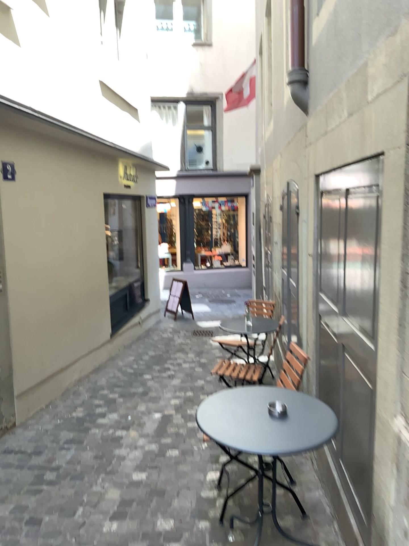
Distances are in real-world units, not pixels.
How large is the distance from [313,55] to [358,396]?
1952 mm

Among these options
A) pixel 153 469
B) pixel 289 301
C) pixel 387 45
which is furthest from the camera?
pixel 289 301

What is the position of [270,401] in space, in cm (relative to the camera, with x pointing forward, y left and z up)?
(199, -28, -56)

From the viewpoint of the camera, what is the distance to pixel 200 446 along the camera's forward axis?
3369 millimetres

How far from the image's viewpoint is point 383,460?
150 centimetres

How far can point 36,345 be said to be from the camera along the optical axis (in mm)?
4094

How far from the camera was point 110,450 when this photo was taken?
11.0ft

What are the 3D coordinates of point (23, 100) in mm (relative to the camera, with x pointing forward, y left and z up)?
(3768, 1501, 1411)

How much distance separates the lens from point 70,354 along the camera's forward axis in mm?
4832

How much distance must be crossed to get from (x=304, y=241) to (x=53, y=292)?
101 inches

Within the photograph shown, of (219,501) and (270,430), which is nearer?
(270,430)

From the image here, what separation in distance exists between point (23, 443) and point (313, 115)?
309 centimetres

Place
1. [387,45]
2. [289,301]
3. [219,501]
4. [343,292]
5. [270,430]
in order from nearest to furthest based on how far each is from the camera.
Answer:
[387,45], [270,430], [343,292], [219,501], [289,301]

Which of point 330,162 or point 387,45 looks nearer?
point 387,45

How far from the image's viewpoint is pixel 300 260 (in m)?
3.25

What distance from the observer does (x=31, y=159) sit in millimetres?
3998

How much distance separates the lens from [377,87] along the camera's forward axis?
1567 millimetres

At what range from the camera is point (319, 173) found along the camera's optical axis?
2594mm

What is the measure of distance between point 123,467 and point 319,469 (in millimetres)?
1296

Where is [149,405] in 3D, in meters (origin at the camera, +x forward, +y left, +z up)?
(4.30, 0.53, -1.26)

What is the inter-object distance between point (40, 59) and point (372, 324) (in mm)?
3968

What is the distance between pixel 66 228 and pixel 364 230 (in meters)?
3.64
